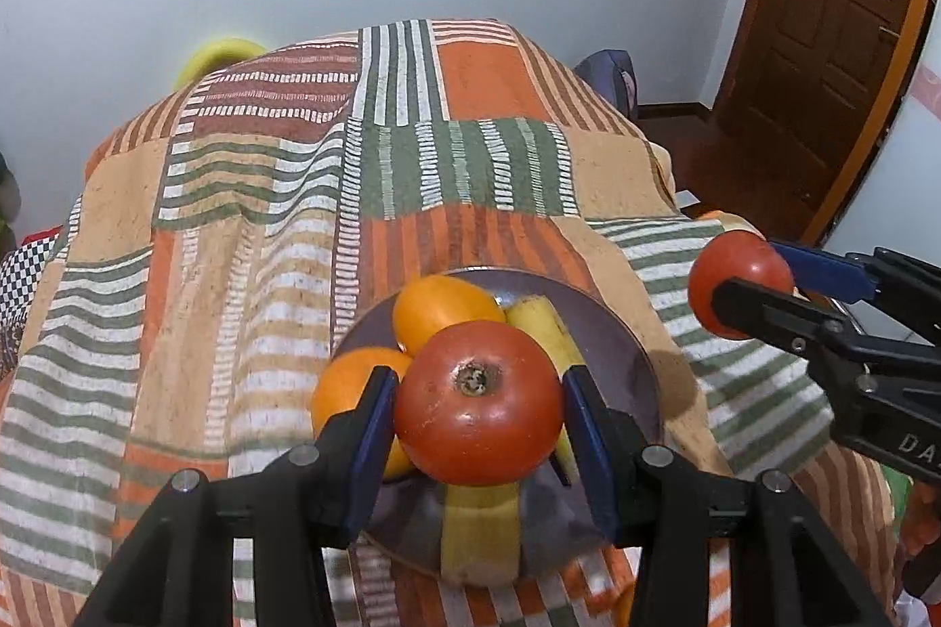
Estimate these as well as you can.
So how far away from us is the red tomato at 478,401 in this picture?
A. 0.170 metres B. 0.097 metres C. 0.297 metres D. 0.055 metres
B.
How wide do my fingers need to spread to hold the red tomato at 478,401?
A. 0.024 metres B. 0.044 metres
B.
Depth check: which is nearer the camera, the dark purple plate at 620,361 or the striped patchwork blanket at 244,267?
A. the striped patchwork blanket B. the dark purple plate
B.
